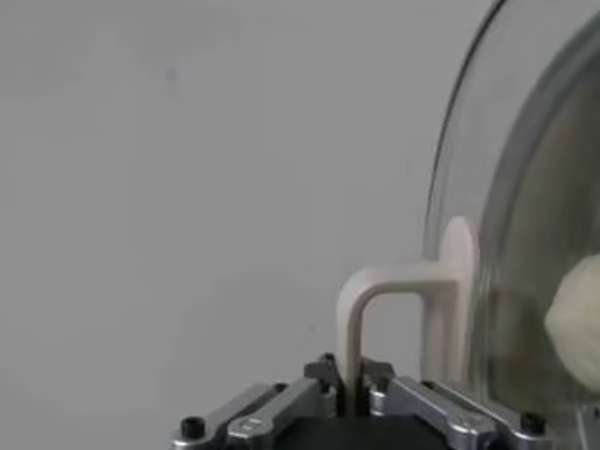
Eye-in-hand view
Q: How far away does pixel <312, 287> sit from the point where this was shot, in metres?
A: 0.485 m
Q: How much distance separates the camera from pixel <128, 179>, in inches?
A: 19.0 in
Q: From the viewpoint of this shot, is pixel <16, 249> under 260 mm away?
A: no
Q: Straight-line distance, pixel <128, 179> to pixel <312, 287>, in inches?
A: 7.8 in
